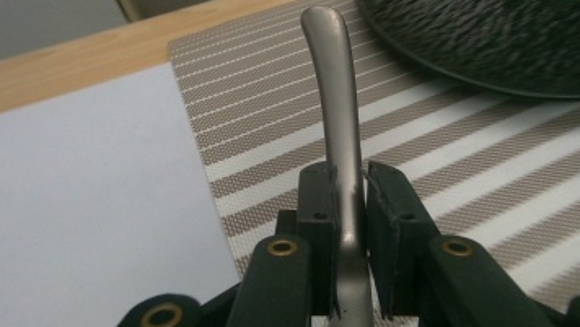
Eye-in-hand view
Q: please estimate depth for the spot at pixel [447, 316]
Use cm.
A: Estimated at 5.9 cm.
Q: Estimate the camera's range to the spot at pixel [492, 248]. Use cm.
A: About 14.9 cm.
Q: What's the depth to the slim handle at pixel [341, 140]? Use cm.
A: Estimated at 10.7 cm.
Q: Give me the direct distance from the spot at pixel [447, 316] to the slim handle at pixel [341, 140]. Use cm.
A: Best guess: 5.9 cm.
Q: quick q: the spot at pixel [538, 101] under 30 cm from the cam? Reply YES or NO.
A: YES
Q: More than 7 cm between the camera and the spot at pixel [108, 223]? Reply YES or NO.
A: YES
